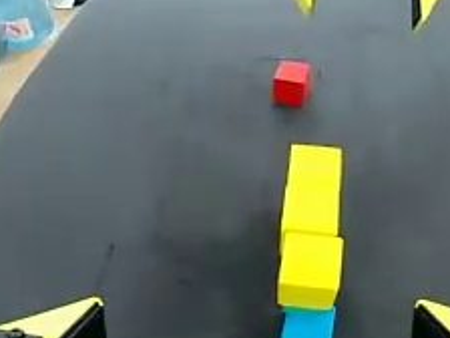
1. To move the yellow cube at [310, 272] farther from the middle of the picture, which way would it have to go, right or left?
A: left
B: right
B
2. If the camera's near clipping plane were pushed steadily outward, which of the yellow cube at [310, 272] or the red cube at [292, 81] would get clipped first?
A: the yellow cube
B: the red cube
A
3. Would the yellow cube at [310, 272] need a longer hook than the red cube at [292, 81] to pull it in to the camera?
A: yes
B: no
B
4. To look directly at the blue cube at [306, 332], should a person facing the camera head-on turn left or right?
A: right
B: left
B
